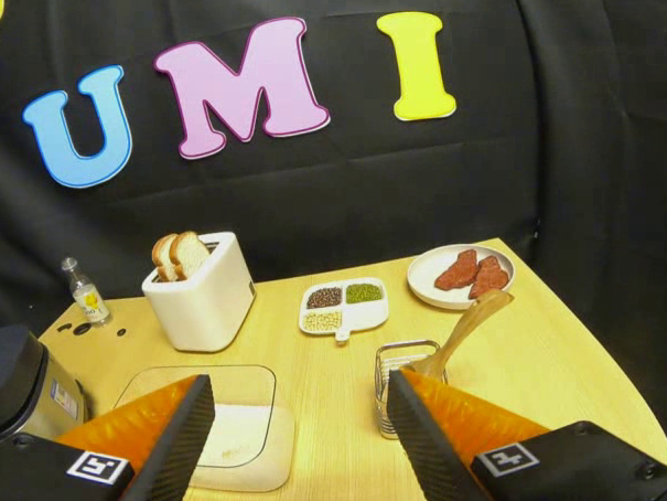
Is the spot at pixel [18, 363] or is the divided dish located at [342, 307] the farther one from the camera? Looking at the spot at pixel [18, 363] and the divided dish located at [342, 307], the one further back is the divided dish located at [342, 307].
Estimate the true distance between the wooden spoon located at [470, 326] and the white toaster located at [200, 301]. The straight-line distance between the wooden spoon located at [470, 326] and the white toaster located at [200, 301] is 40.0 cm.
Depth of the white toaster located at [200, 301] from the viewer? The range from the camera to the white toaster located at [200, 301] is 52.4 cm.
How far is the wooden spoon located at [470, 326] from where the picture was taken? The image puts the wooden spoon located at [470, 326] at a depth of 30.5 cm.
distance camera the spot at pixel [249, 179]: The spot at pixel [249, 179] appears at a camera distance of 76.9 cm.
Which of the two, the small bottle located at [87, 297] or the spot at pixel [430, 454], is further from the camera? From the camera's viewpoint, the farther of the small bottle located at [87, 297] and the spot at pixel [430, 454] is the small bottle located at [87, 297].
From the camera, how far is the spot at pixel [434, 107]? From the viewpoint of this photo, the spot at pixel [434, 107] is 76.9 cm away.
